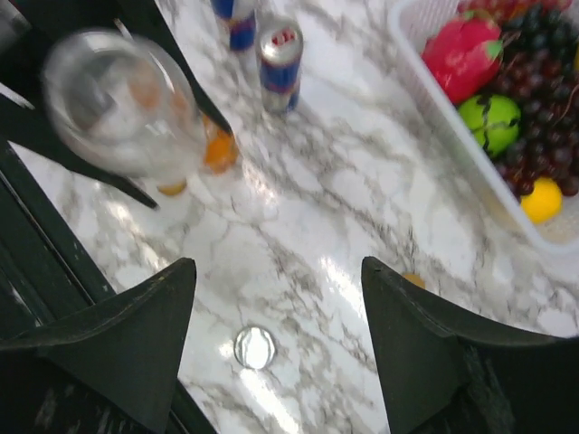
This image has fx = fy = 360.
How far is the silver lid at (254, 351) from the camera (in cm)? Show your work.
Physical size ≈ 5.6 cm
Opposite edges: (254, 325), (254, 369)
Apparent size = 369 − 325 = 44 px
Distance from the camera = focal length × physical size ÷ apparent size = 360 × 5.6 ÷ 44 = 45.8 cm
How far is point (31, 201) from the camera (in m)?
0.481
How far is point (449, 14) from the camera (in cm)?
46.5
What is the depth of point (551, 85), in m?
0.409
